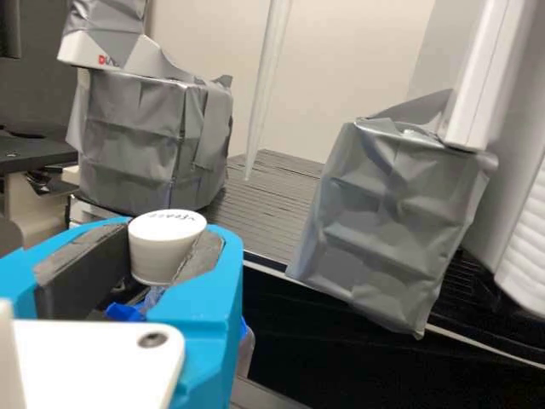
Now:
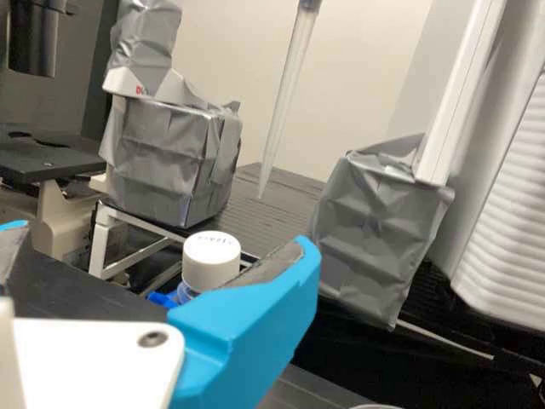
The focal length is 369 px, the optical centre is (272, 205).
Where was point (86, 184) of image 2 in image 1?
[58, 177]
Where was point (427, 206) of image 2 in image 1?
[462, 179]
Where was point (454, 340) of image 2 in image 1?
[498, 347]
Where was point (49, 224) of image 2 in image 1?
[18, 223]
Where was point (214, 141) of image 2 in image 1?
[195, 116]
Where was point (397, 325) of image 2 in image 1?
[426, 332]
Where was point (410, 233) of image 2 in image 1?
[439, 216]
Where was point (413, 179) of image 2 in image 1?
[441, 144]
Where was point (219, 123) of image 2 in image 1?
[200, 96]
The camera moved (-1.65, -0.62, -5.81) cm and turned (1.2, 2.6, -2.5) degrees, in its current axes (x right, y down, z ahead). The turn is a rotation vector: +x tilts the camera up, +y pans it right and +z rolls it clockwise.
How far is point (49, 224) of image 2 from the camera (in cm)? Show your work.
In image 1: (18, 223)
Lens distortion: too large to triangulate
Depth: about 39.4 cm
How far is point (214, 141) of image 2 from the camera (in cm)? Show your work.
In image 1: (195, 116)
Lens distortion: small
With the camera's turn undone = (195, 116) rotated by (-1.2, -2.6, 2.5) degrees = (182, 120)
Shift in x = 182 - 214 = -32 px
Pixels from centre = 182 - 272 = -90 px
Depth = (focal length * move right - pixels from centre * move ahead) / shift = (369 * (-1.65) - (-90) * (-5.81)) / (-32) = (-608.85 - 522.9) / (-32) = -1131.75 / (-32) = 35.4 cm
